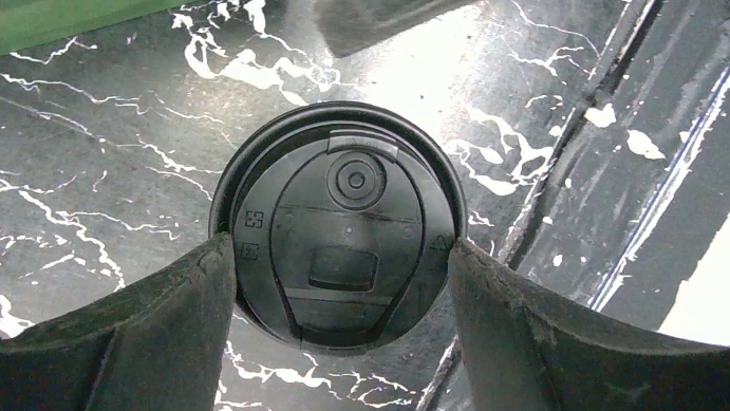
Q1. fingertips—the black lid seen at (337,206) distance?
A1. Approx. 1.6 centimetres.

